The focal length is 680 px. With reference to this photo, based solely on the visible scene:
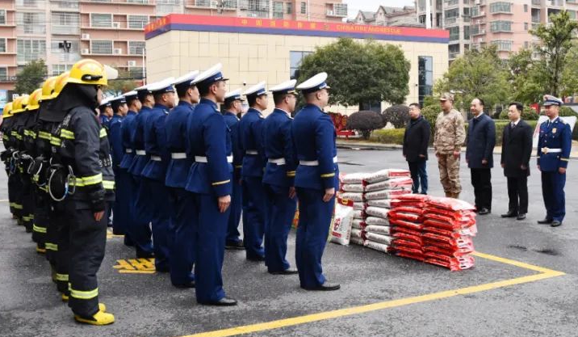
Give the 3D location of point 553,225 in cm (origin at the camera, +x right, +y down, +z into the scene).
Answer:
(397, 85, 1010)

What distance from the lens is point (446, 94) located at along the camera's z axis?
37.4 ft

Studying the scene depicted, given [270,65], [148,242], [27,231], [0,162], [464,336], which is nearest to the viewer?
[464,336]

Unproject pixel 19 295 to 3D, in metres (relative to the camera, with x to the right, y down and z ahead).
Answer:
(-2.55, 1.20, 6.71)

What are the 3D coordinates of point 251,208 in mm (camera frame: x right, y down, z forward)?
(-440, 466, 8165)

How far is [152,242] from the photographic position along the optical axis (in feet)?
26.3

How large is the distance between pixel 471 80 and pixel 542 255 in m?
37.2

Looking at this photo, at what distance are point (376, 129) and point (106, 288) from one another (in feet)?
117

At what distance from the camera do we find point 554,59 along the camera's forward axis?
33204 mm

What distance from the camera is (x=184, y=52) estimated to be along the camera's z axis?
2045 inches

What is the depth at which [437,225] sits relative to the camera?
749 centimetres

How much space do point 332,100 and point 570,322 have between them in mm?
40868

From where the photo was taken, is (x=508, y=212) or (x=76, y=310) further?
(x=508, y=212)

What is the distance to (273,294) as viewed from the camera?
6.49m

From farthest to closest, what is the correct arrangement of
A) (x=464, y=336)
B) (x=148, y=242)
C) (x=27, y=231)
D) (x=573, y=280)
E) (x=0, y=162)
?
(x=0, y=162)
(x=27, y=231)
(x=148, y=242)
(x=573, y=280)
(x=464, y=336)

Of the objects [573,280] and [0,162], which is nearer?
[573,280]

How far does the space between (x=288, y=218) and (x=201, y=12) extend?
239ft

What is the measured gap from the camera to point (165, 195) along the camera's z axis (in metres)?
7.50

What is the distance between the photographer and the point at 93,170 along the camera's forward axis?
5.51 m

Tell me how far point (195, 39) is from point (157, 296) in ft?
156

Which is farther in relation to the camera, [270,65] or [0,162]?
[270,65]

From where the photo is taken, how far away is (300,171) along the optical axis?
22.2 ft

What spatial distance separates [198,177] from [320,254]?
1.46 m
